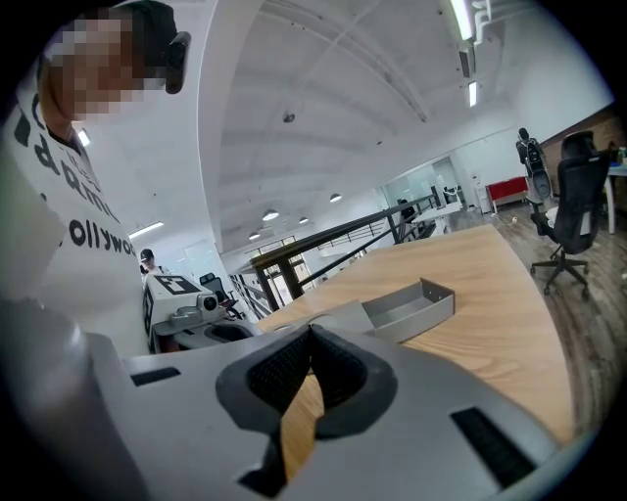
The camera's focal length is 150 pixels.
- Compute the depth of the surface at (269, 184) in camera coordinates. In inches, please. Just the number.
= 191.0
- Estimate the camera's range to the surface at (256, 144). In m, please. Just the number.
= 2.837
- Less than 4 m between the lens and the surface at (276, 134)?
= Yes.
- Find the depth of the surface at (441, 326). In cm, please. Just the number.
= 20.9
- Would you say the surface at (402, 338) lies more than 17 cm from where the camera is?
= Yes.
